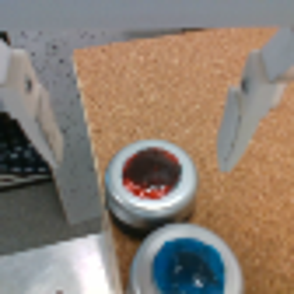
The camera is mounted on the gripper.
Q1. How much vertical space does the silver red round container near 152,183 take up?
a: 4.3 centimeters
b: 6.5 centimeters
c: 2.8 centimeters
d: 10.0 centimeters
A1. a

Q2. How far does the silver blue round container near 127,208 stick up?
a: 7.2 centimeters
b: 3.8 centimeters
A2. b

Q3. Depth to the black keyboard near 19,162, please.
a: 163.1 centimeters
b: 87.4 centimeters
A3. a

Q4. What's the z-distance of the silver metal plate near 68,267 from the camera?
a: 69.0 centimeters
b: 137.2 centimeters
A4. a

